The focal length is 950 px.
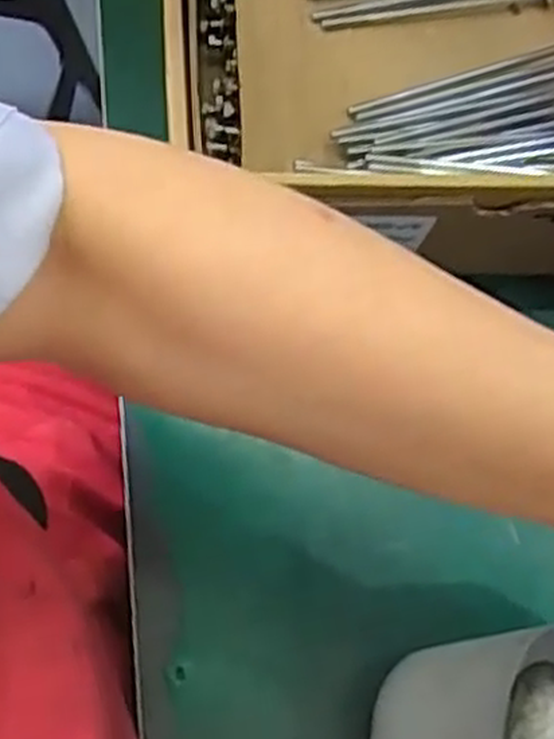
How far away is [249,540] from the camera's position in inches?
16.63

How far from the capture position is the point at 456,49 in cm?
47.2

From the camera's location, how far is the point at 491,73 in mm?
471

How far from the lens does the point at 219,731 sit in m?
0.40

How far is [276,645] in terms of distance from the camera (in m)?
0.41

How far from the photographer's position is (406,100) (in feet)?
1.50

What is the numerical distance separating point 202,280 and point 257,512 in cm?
19.5

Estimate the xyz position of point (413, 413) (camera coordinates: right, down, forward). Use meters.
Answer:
(0.036, 0.012, 0.257)

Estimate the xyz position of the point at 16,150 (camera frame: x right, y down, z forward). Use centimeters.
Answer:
(-6.8, -5.7, 24.0)

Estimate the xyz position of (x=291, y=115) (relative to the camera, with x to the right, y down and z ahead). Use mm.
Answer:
(6, -119, 440)

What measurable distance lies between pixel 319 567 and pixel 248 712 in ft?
0.23

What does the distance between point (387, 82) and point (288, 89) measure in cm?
5.0

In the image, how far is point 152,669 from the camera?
0.40 m

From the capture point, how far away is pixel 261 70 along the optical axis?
0.45 meters

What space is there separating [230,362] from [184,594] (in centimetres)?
17.7

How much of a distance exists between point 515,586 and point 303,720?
0.11 meters

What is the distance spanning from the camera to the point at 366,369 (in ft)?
0.83

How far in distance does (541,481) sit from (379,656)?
0.18m
